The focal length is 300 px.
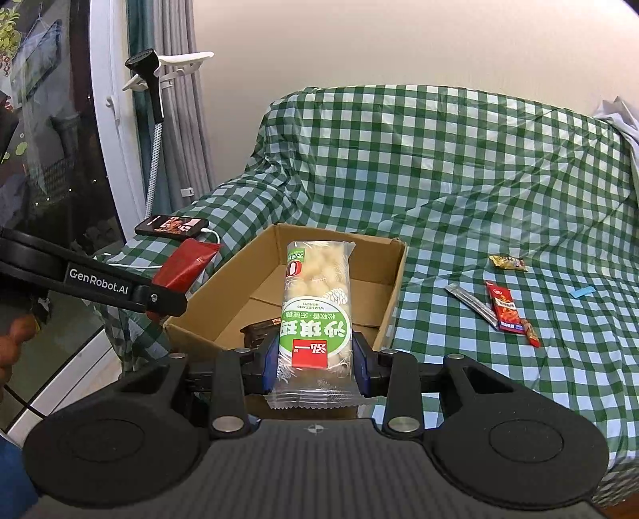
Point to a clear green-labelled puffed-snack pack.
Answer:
(317, 319)

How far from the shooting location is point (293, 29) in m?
0.802

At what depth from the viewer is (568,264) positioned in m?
0.610

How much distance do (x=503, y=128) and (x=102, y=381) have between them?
5.355 feet

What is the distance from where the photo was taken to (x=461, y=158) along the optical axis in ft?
2.317

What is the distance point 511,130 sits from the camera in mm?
633

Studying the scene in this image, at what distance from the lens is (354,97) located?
75.9cm

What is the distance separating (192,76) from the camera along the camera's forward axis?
957 millimetres

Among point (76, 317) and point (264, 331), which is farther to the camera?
point (76, 317)

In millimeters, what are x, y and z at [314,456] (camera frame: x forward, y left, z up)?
(48, 0, -35)

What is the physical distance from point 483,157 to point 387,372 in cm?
80.2

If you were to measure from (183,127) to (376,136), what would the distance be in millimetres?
731

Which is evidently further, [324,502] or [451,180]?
[451,180]

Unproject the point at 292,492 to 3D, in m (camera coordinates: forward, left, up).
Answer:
(0.039, 0.004, -0.037)

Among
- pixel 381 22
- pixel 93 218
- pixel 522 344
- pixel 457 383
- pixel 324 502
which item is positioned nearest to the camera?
pixel 324 502

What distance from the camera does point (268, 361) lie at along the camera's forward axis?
10.5 cm

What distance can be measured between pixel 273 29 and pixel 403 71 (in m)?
0.493

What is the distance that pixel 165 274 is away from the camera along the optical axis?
0.210m
